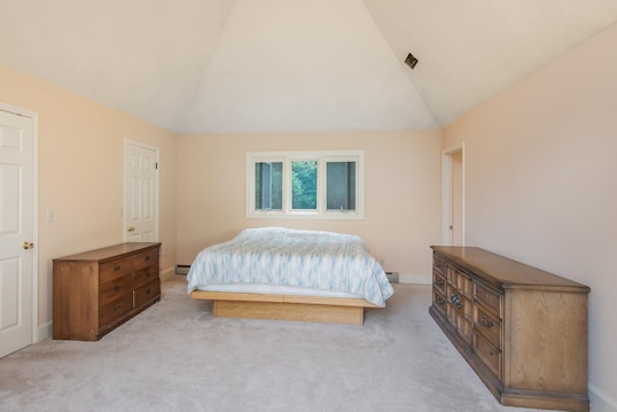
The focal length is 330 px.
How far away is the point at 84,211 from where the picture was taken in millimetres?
3349

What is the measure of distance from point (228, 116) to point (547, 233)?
435 cm

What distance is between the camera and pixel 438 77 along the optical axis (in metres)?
3.86

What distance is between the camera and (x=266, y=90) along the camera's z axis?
470cm

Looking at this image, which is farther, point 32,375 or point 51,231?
point 51,231

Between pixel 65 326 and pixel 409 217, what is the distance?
4657 mm

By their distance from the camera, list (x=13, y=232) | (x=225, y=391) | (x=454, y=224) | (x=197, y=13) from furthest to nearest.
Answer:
(x=454, y=224) → (x=197, y=13) → (x=13, y=232) → (x=225, y=391)

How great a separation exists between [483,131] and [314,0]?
232 centimetres

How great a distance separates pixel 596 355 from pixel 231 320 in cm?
292

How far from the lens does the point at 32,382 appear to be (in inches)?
86.2

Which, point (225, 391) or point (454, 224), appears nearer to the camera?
point (225, 391)

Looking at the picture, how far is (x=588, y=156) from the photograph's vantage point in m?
2.18

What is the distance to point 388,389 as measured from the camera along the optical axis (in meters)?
2.31

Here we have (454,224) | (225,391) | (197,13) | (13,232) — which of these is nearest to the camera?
(225,391)

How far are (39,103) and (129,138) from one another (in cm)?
133

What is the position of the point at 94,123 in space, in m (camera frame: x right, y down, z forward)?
(-2.38, -0.92, 3.48)

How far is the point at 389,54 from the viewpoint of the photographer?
4145 mm

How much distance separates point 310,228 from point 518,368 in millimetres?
3628

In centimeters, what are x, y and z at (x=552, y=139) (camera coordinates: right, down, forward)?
(178, -49, 253)

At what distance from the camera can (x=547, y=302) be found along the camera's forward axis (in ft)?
7.10

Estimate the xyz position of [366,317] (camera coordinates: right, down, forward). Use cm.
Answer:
(62, 122, 368)

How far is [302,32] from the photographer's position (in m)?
3.90
